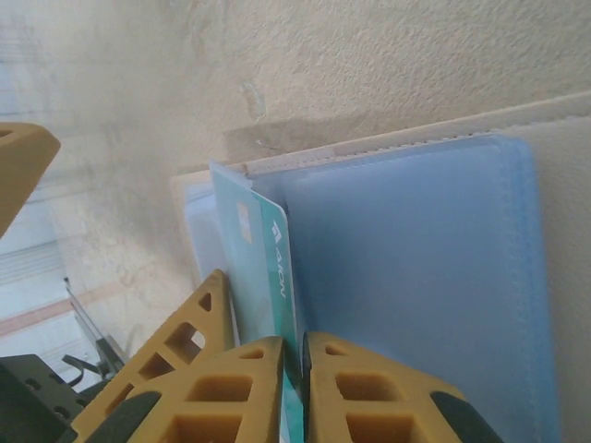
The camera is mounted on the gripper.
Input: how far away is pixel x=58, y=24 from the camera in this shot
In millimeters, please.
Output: 252
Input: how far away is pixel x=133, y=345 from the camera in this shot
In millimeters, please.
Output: 353
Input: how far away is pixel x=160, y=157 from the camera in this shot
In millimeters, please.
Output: 183
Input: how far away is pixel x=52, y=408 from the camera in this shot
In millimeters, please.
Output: 135
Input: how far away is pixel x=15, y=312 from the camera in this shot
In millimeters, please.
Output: 598
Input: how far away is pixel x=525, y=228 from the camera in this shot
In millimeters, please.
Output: 64
